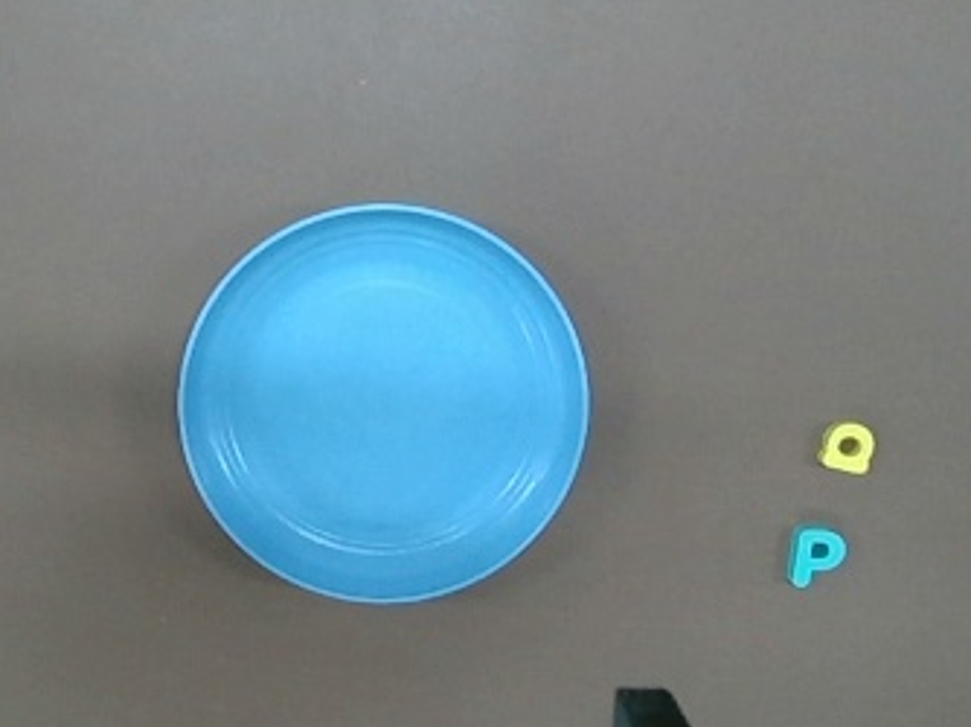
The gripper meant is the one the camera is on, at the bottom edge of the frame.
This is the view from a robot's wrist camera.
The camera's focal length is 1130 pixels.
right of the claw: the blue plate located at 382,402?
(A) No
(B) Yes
B
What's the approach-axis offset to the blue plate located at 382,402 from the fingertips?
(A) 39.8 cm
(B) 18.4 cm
A
